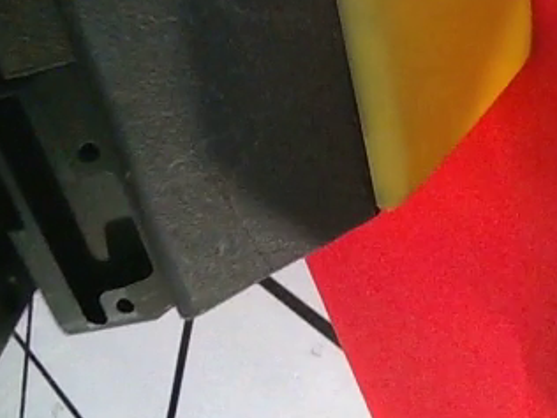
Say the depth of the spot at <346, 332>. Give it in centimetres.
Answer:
15.0 centimetres
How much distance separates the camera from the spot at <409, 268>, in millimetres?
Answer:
135 millimetres
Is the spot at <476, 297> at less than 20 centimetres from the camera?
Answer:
yes
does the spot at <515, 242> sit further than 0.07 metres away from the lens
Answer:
yes
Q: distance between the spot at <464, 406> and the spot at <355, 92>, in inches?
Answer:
2.7 inches
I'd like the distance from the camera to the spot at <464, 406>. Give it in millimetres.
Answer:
127 millimetres
